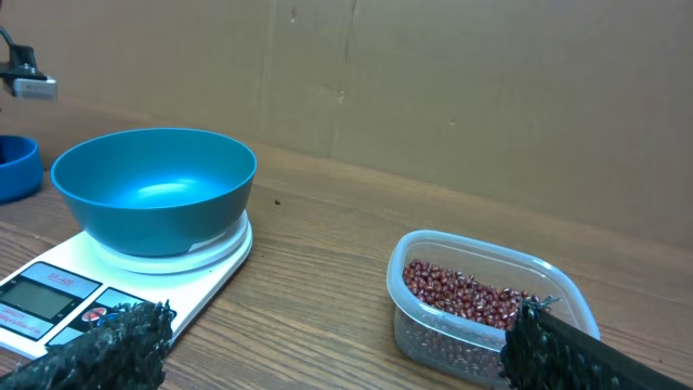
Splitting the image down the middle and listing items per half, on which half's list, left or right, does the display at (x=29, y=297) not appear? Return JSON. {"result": "right"}
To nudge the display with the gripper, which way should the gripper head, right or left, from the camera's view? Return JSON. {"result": "left"}
